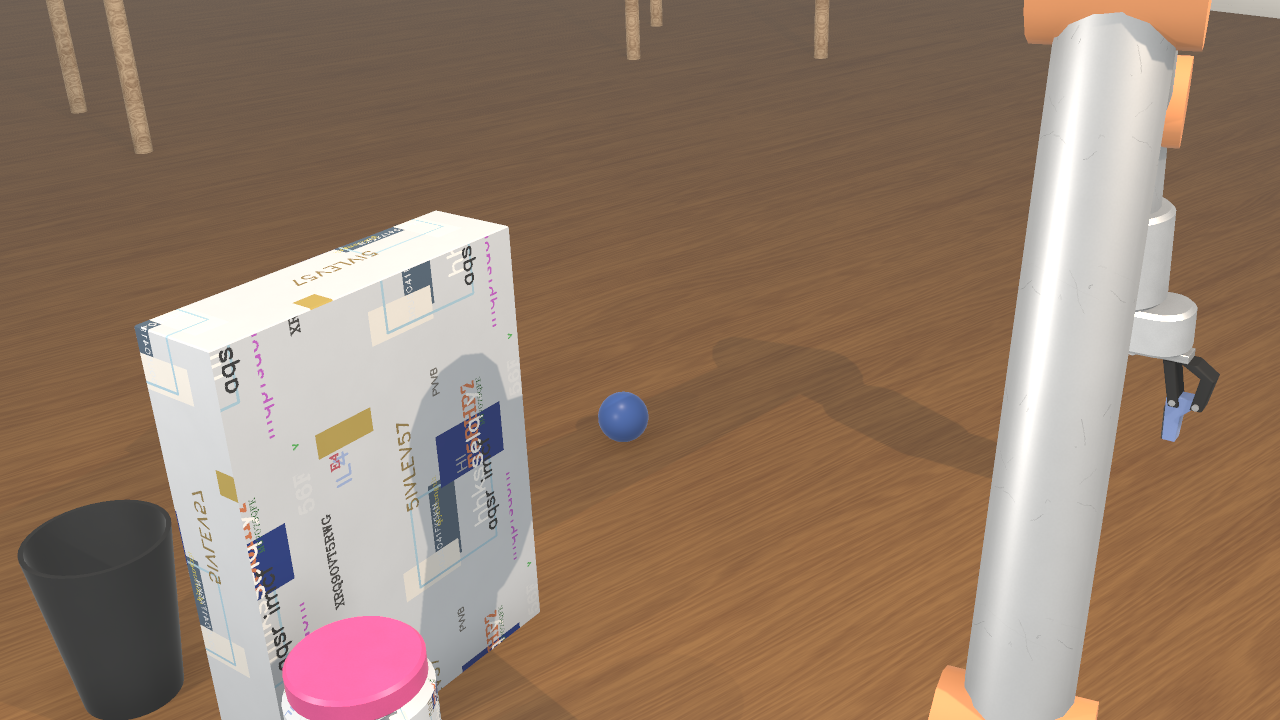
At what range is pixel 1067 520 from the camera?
465 mm

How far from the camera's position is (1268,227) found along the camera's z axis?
58.97 inches

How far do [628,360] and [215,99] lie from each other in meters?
1.454

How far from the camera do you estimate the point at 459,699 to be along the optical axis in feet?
2.519

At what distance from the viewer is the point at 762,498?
3.186 feet

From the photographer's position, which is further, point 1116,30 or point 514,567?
point 514,567

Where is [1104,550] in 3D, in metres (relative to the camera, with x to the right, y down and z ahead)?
(0.333, 0.136, 0.891)

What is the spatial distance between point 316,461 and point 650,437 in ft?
1.496

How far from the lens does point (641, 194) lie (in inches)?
67.05

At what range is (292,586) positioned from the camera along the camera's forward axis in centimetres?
65.4

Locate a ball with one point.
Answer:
[623,416]

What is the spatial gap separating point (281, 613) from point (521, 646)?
0.203 meters

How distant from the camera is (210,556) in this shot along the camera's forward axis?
2.131ft

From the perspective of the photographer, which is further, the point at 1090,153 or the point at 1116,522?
the point at 1116,522

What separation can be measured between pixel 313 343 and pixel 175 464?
96 mm

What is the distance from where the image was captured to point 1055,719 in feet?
1.580

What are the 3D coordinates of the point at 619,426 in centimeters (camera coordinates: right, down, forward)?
(-1.7, 5.5, 103.8)

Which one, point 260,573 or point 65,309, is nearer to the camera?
point 260,573
